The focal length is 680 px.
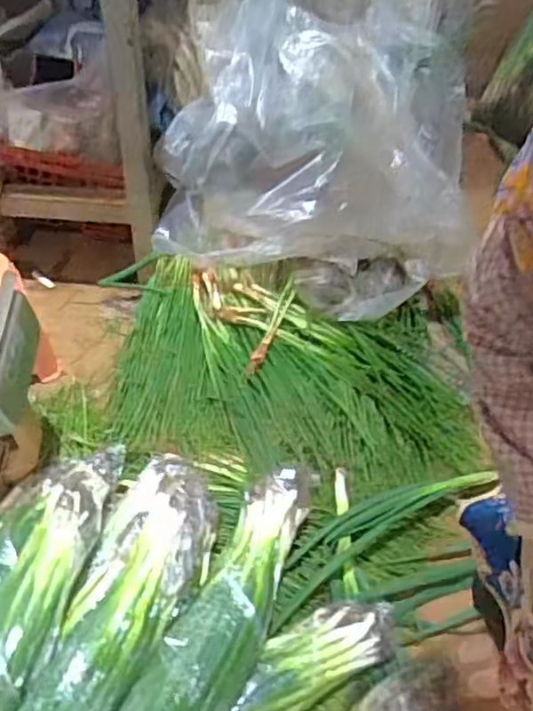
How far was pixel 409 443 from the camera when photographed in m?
1.236

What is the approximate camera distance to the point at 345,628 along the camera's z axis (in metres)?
0.967

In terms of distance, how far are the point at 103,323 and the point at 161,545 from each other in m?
0.647

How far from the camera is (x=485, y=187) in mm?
1744

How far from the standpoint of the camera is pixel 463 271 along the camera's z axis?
1353 millimetres

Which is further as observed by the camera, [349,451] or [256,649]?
[349,451]

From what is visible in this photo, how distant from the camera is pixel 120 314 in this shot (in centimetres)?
145.5

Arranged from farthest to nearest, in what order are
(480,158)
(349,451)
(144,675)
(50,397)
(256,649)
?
1. (480,158)
2. (50,397)
3. (349,451)
4. (256,649)
5. (144,675)

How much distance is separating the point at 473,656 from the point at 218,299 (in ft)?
2.296

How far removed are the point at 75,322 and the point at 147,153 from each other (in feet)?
1.269

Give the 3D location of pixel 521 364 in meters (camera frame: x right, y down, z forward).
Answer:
(0.140, 0.006, 0.407)

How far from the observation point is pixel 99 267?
1.645 metres

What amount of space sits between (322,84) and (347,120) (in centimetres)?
7.8

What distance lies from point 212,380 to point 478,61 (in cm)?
128.2

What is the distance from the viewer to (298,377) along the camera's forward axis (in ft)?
3.907

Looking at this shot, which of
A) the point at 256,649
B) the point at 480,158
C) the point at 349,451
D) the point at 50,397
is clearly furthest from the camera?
the point at 480,158

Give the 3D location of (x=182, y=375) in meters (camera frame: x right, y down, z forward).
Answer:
(-0.152, 0.036, 1.192)

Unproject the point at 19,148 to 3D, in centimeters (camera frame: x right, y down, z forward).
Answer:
(-49.8, -41.5, 132.6)

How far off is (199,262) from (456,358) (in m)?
0.514

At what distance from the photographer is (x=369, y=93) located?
1302 mm

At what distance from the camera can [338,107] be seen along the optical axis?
1254mm

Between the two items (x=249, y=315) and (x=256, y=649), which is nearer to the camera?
(x=256, y=649)

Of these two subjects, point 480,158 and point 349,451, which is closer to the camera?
point 349,451
